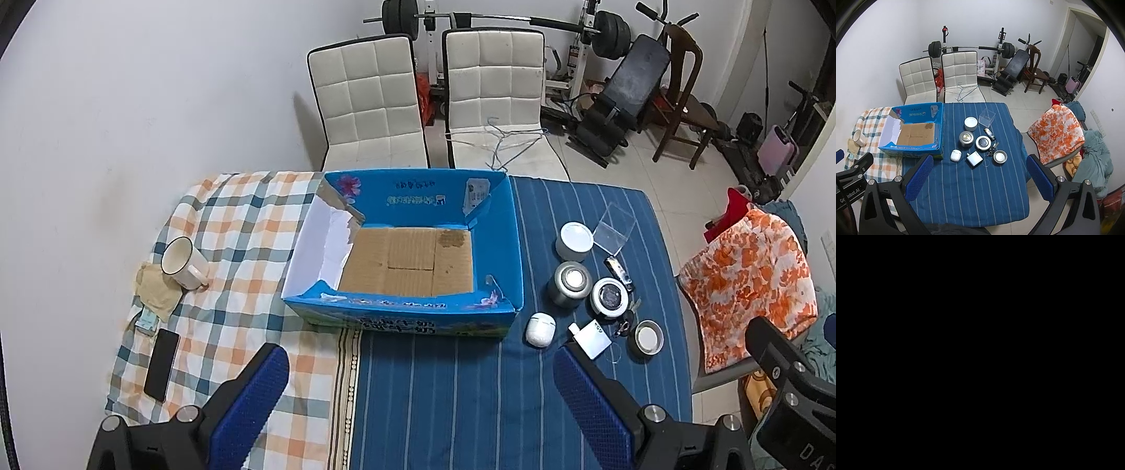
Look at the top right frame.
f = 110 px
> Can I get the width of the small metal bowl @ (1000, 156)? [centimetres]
I'd say 6.8 centimeters.
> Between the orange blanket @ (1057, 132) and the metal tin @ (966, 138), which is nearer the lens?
The metal tin is nearer the lens.
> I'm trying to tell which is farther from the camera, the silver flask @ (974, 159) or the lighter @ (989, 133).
The lighter, by depth.
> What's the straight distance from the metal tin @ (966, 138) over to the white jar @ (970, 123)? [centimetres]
I'd say 9.6 centimeters.
